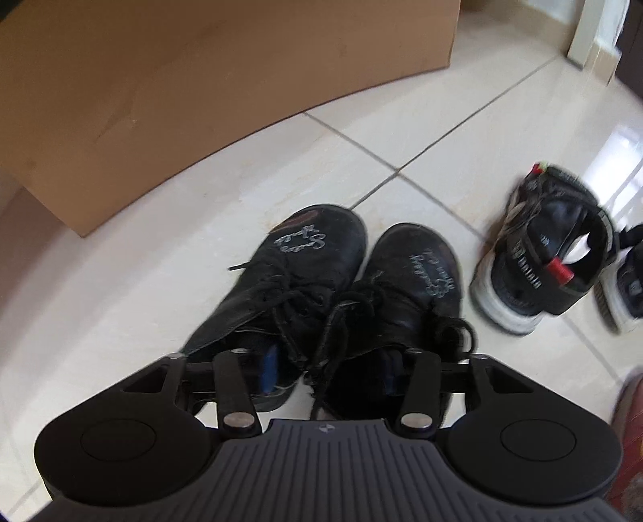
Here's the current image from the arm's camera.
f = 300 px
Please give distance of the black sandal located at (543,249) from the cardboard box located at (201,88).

12.7 in

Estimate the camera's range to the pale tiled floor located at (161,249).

10.2 in

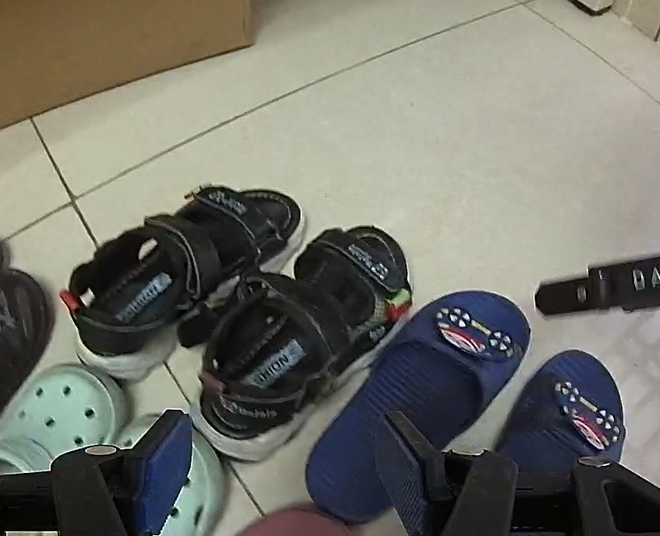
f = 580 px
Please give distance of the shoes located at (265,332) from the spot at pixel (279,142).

9.7 in

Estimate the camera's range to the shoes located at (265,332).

13.7 in

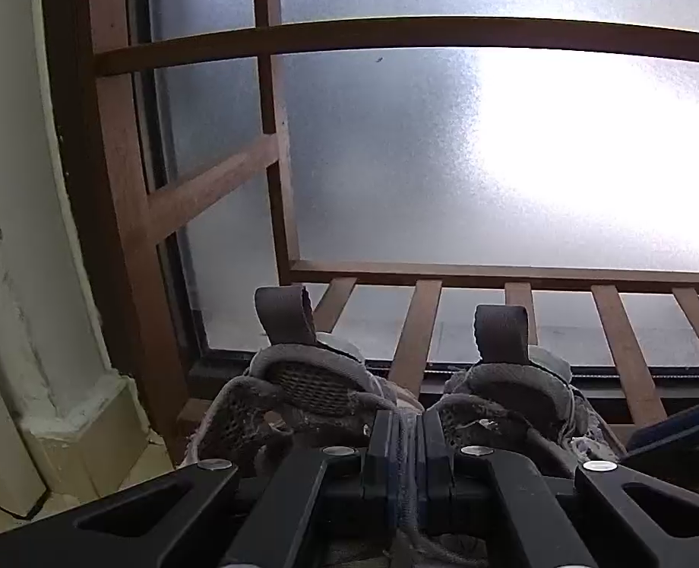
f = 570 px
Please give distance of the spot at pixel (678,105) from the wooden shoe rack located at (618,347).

9.4 in

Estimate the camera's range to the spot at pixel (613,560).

2.7 in

